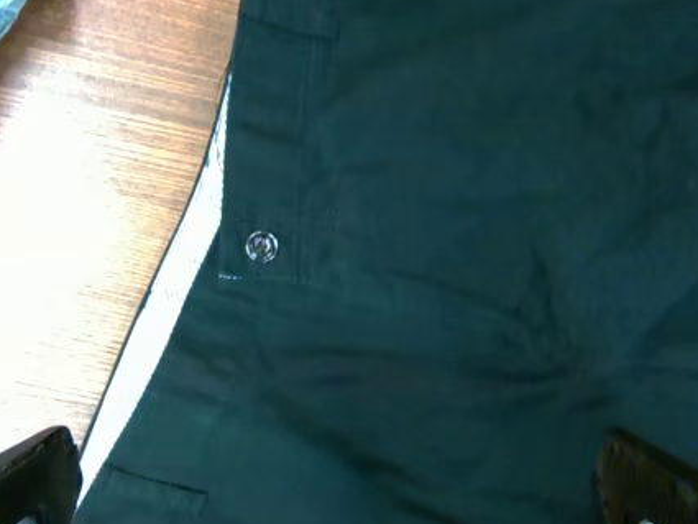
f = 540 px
In this picture, how far from the camera is point (509, 373)? That's 11.6 inches.
How far into the scene is point (196, 230), counting from the camera? Roughly 10.3 inches from the viewpoint.
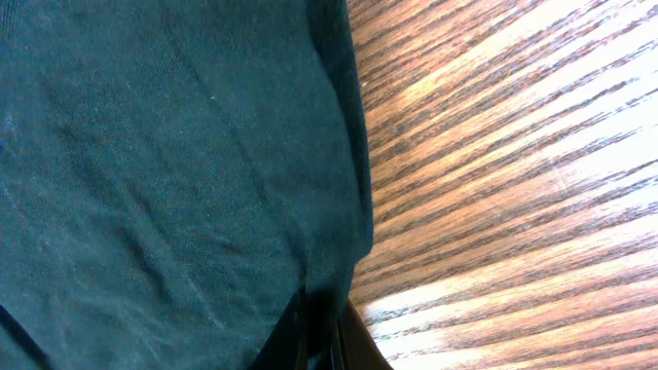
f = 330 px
In this picture, how far from the camera is point (518, 299)? That's 3.4 inches.
How far into the scene is point (111, 308), counting from the camera? Roughly 4.4 inches from the viewpoint.
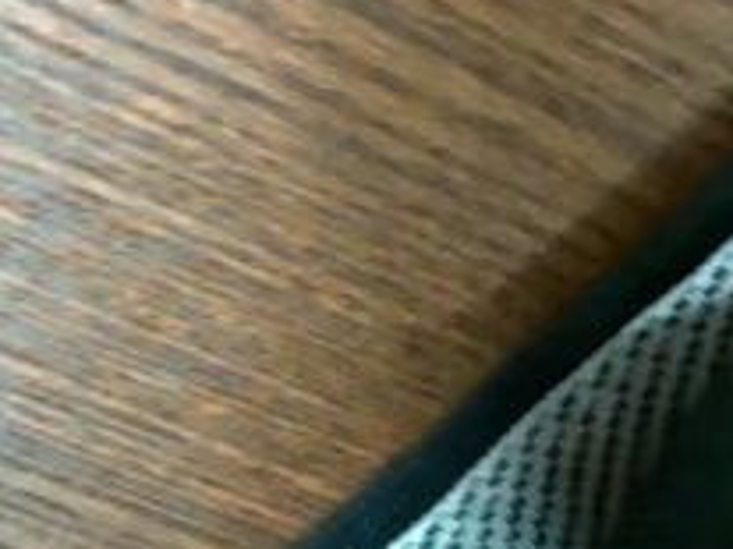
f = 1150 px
In this picture, how far from the camera is point (83, 508)? That's 3.4 inches.
How far into the scene is point (61, 377), counting from the camera? Roughly 3.3 inches from the viewpoint.
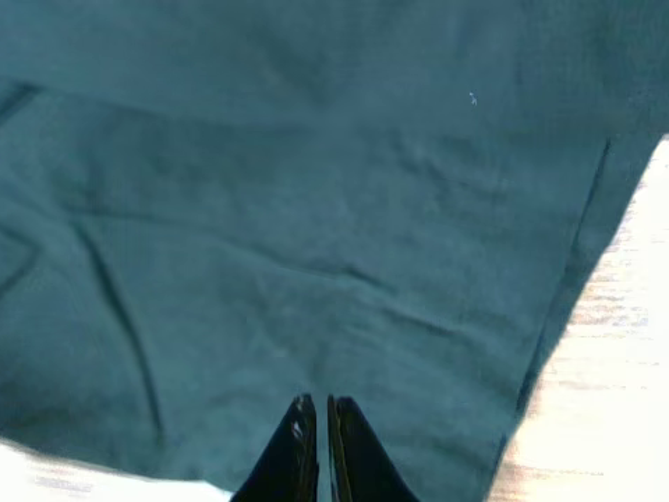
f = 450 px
In this picture, how far from the camera is point (41, 41)? That's 7.1 inches.
How far into the scene is point (211, 412), counting from the camera? Roughly 8.1 inches from the viewpoint.
